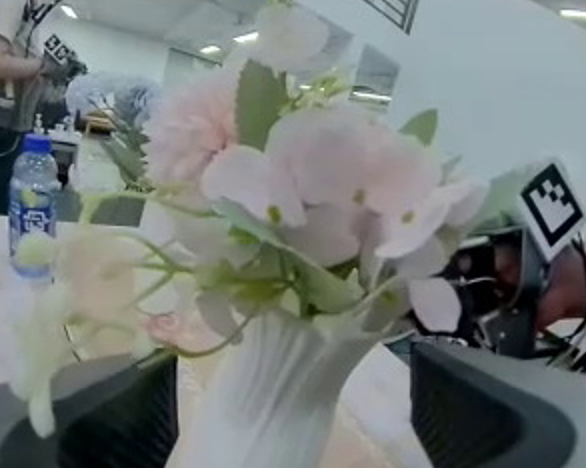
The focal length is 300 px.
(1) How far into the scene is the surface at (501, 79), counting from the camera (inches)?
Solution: Somewhere near 96.5 in.
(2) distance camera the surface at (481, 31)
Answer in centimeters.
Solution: Looks like 259.8 cm.
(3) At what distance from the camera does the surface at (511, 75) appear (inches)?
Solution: It's 92.8 in away.
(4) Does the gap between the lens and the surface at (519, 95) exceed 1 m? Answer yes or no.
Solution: yes
